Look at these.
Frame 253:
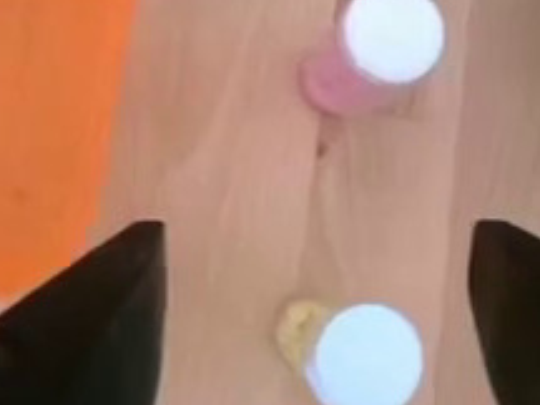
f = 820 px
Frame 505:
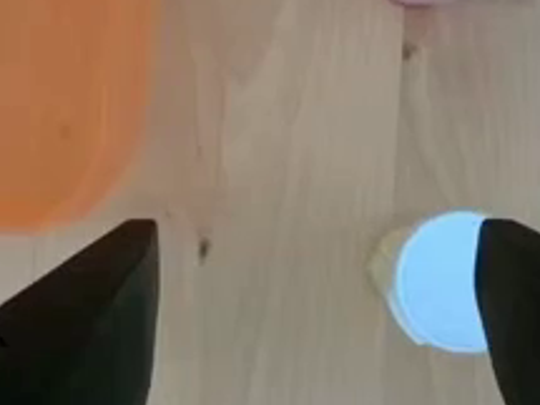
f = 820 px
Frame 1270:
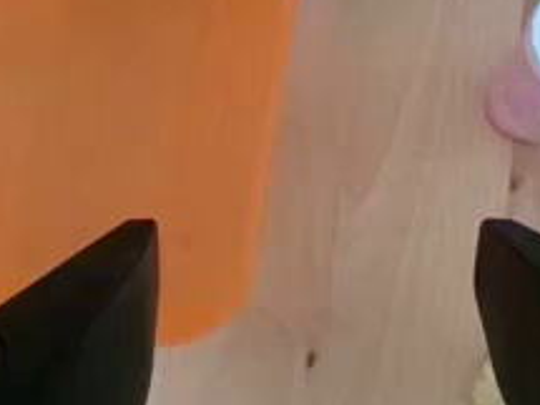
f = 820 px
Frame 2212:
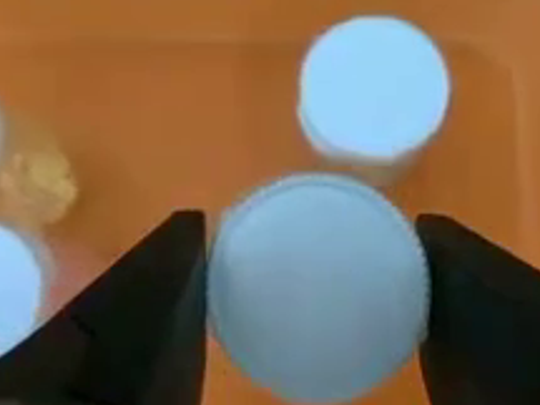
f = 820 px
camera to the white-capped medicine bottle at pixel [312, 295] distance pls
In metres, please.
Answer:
0.097 m
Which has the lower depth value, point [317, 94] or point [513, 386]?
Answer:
point [513, 386]
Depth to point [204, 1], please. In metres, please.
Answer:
0.193 m
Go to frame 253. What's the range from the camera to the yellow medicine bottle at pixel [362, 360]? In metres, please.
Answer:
0.198 m
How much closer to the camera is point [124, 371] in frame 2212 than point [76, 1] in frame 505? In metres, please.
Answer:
0.154 m
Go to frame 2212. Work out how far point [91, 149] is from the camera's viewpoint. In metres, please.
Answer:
0.213 m
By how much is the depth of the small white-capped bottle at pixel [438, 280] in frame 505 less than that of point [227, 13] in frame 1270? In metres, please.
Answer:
0.092 m
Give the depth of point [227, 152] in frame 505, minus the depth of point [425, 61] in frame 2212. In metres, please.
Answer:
0.078 m
